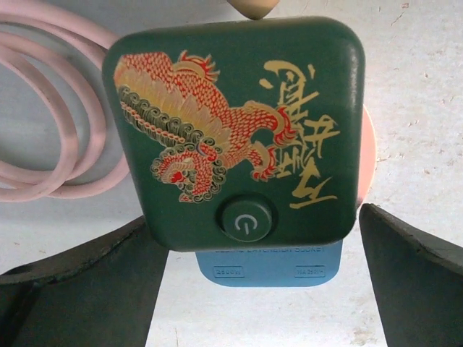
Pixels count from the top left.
How far left/right must the TCP travel to sit in line with the blue adapter at <270, 264>? -> The arm's lateral step to align the jaws with the blue adapter at <270, 264> is 2 mm right.
If I wanted my jaws lined up with the round power button at <247, 223>, how far would I slide sideways? -> Centering the tool tip on the round power button at <247, 223> calls for a sideways translation of 4 mm left.
from the fingertips, is the dark-green plug cube at <238, 123> under 200 mm away
Write 1 for yes and 0 for no. -> 1
